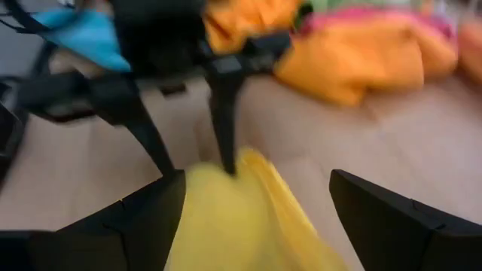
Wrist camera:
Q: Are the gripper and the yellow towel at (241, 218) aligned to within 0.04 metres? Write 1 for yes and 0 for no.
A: 0
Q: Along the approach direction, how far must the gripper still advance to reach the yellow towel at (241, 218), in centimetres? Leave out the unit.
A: 3.9
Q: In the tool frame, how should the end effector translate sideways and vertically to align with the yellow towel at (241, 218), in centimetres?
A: left: 1.0, then down: 5.4
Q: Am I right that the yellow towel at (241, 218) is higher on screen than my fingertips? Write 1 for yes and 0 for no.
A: 0
